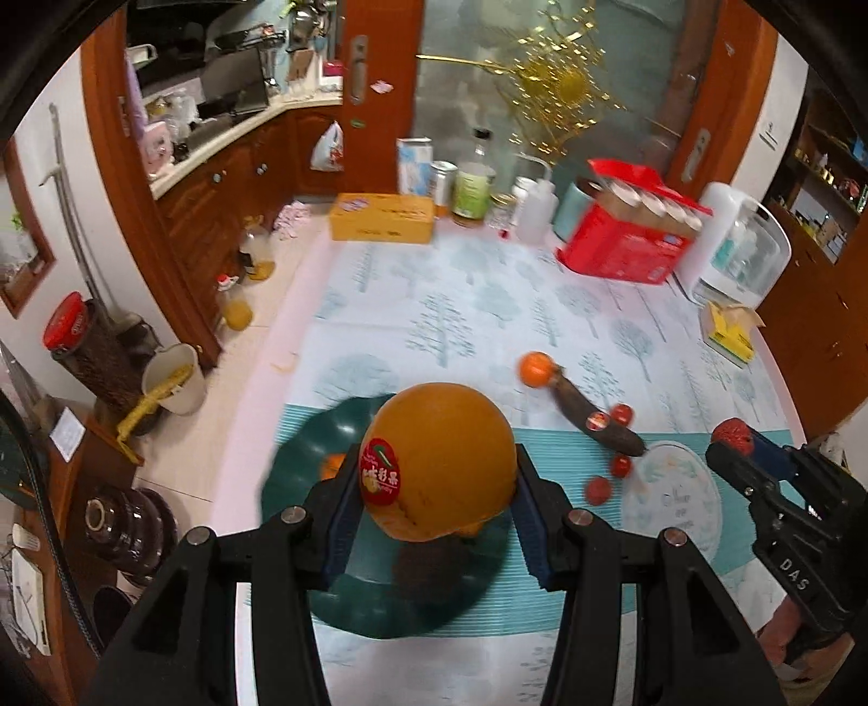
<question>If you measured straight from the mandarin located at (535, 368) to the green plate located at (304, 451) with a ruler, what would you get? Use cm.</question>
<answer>27.3 cm</answer>
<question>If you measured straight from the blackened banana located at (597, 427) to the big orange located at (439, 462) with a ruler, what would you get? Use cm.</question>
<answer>32.3 cm</answer>
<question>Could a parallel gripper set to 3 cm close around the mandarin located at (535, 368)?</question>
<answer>no</answer>
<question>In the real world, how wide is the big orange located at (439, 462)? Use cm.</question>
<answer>4.9 cm</answer>
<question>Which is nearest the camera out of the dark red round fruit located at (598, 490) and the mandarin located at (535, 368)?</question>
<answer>the dark red round fruit</answer>
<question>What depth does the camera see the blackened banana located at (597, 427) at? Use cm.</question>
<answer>35.0 cm</answer>
